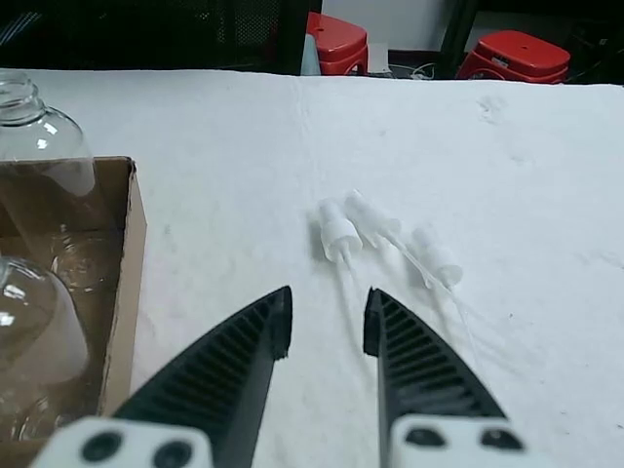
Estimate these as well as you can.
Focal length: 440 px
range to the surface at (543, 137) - 450 millimeters
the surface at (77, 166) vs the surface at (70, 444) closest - the surface at (70, 444)
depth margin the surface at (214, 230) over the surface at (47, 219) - 77 millimeters
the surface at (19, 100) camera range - 195 millimeters
